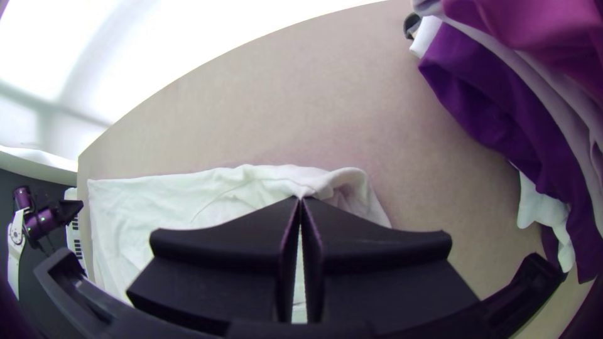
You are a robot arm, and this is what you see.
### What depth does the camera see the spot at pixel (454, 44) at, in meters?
around 0.076 m

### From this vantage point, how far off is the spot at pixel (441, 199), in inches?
around 5.3 in

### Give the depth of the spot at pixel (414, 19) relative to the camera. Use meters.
around 0.135 m

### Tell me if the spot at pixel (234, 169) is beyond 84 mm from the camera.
yes

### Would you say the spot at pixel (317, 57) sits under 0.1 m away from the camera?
no

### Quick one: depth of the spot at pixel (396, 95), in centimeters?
around 16.4 cm

